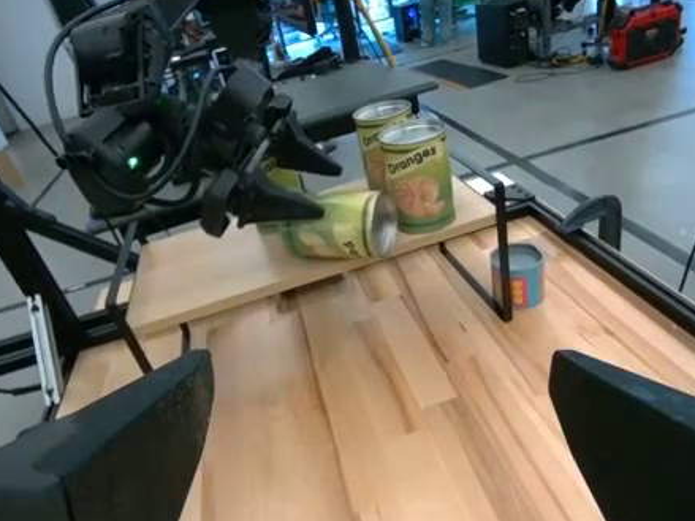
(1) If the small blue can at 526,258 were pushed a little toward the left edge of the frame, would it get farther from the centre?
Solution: no
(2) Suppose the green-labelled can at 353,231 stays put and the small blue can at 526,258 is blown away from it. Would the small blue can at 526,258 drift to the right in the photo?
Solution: yes
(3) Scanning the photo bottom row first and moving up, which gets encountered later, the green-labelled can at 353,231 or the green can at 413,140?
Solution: the green can
